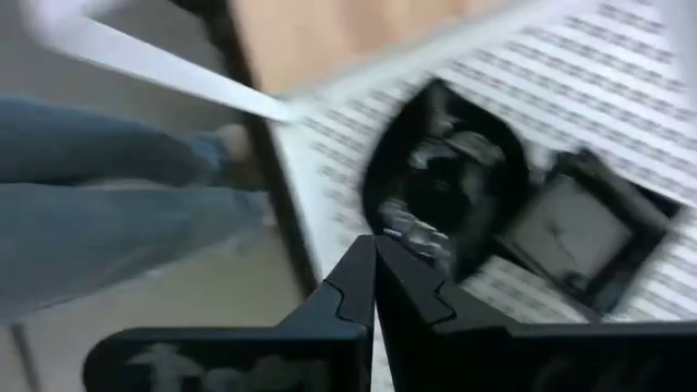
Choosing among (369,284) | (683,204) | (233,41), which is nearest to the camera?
(369,284)

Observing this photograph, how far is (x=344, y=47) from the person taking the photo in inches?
8.61

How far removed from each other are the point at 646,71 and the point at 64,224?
25.83 inches

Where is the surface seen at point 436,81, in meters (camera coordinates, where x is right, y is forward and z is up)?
(0.052, 0.208, 0.066)

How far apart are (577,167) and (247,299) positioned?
1091mm

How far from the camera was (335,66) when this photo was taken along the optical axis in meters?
0.219

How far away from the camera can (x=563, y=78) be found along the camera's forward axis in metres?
0.193

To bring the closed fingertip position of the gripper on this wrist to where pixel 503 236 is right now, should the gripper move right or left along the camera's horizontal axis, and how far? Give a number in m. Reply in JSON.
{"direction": "right", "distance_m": 0.078}

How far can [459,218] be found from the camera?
0.206 metres

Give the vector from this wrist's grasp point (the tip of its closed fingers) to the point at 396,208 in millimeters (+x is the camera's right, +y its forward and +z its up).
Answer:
(20, 106, 9)

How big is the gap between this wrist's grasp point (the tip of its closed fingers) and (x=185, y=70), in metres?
0.114

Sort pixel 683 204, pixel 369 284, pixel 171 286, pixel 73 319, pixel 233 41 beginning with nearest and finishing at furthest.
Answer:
1. pixel 369 284
2. pixel 683 204
3. pixel 233 41
4. pixel 171 286
5. pixel 73 319

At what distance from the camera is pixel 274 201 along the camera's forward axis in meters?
0.229

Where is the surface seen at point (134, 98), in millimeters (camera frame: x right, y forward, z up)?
(-711, 1176, 317)

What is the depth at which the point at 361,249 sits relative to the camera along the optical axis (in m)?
0.092

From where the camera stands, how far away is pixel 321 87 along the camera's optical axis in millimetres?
222

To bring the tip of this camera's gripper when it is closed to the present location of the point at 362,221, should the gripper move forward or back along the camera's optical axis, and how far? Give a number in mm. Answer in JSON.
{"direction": "forward", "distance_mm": 113}

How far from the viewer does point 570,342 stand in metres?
0.034

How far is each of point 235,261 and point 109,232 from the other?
58.6cm

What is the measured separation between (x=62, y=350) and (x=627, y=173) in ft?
5.860

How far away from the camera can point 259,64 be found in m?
0.233

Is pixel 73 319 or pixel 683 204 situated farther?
pixel 73 319

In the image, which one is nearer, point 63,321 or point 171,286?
point 171,286

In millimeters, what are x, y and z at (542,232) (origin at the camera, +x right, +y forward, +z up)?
(108, 195, -22)

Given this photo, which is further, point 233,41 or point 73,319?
point 73,319

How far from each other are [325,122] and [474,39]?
0.099m

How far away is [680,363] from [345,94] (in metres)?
0.203
